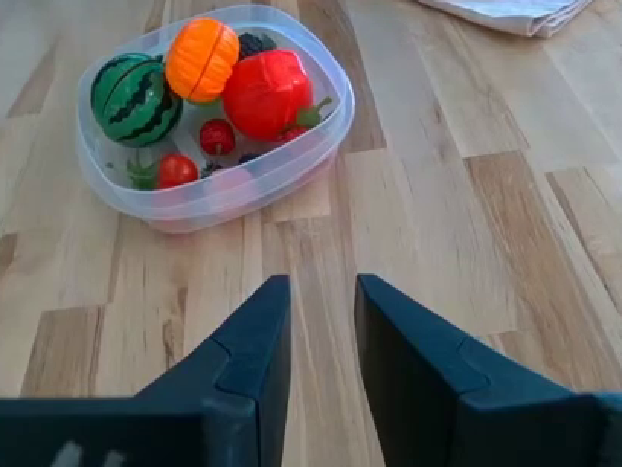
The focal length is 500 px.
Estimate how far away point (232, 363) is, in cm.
6.6
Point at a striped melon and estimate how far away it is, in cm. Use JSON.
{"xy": [136, 103], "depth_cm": 30.0}
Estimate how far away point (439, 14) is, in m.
0.411
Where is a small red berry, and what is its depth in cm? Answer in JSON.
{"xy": [217, 138], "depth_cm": 31.4}
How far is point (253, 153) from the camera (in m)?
0.322
